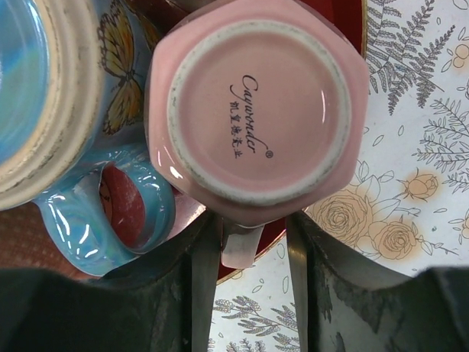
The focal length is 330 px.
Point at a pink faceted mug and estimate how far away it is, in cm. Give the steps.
Position in the image: (257, 88)
Edge pixels: (170, 182), (343, 36)
Apparent span = √((343 - 170)² + (182 - 36)²) = 226 px
Real span ≈ 6.4 cm
Distance = focal length · real span / apparent span = 330 · 6.4 / 226 = 9.3 cm
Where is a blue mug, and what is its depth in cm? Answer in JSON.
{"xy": [39, 50], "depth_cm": 7.7}
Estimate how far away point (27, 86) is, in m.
0.079
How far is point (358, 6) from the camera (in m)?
0.164
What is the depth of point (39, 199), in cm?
10.2
